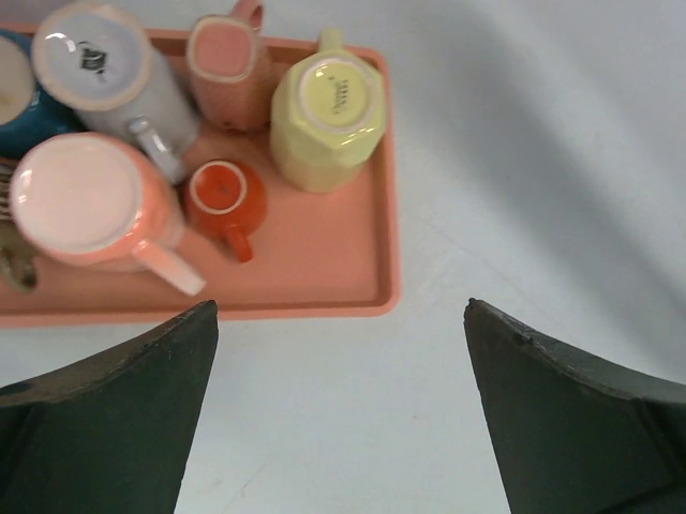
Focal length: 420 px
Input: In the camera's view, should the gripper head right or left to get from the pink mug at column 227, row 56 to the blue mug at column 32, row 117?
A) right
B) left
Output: B
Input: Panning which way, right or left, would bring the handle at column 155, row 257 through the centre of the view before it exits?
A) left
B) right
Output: A
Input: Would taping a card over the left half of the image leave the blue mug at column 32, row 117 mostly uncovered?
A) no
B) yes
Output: A
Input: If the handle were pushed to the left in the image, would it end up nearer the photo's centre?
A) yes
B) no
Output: B
